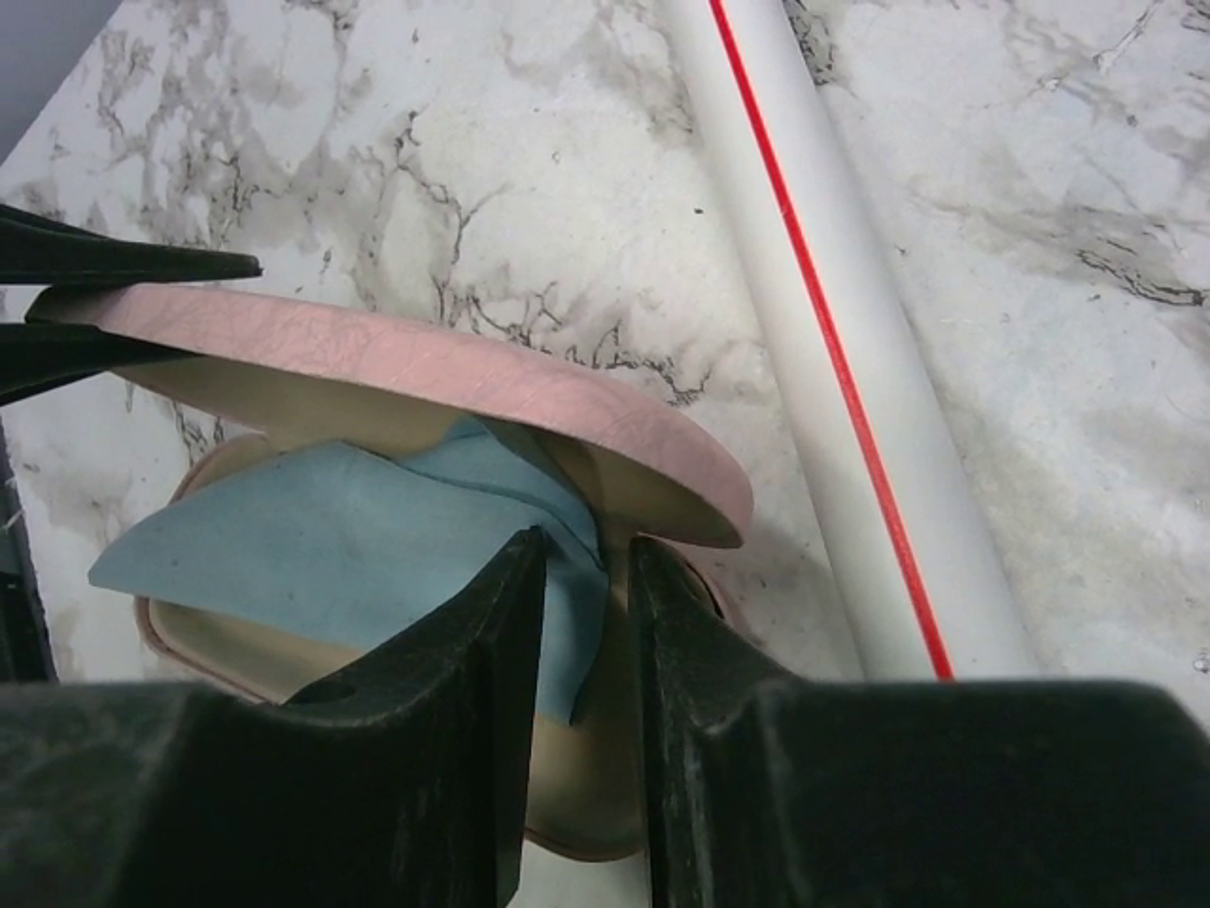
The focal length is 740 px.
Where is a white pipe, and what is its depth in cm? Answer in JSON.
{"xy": [927, 594], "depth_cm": 10.8}
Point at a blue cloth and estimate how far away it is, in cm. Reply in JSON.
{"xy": [333, 543], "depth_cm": 17.5}
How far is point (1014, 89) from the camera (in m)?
0.150
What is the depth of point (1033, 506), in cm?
13.0
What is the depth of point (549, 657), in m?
0.157
